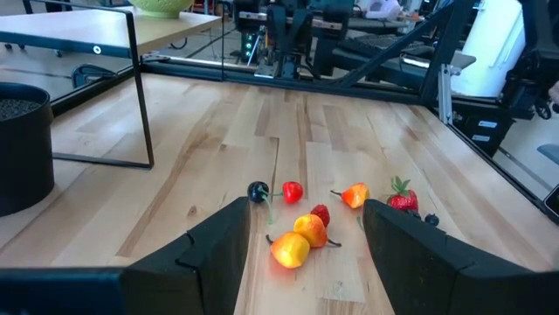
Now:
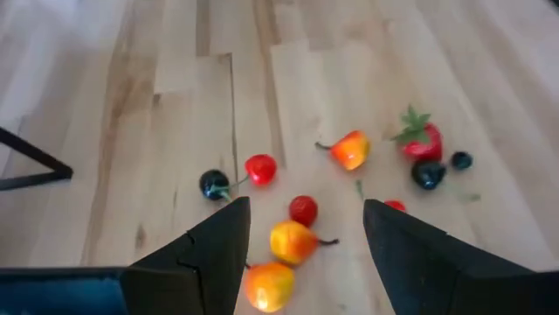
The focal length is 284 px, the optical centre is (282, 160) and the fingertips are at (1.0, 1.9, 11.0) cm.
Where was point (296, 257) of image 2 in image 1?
[313, 237]
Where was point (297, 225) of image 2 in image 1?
[317, 215]
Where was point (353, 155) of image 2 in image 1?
[357, 196]
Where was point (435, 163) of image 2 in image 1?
[414, 211]
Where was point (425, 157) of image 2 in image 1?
[407, 207]
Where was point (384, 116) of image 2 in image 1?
[379, 190]
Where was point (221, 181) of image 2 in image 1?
[265, 186]
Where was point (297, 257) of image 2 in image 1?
[314, 238]
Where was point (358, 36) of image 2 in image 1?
[364, 150]
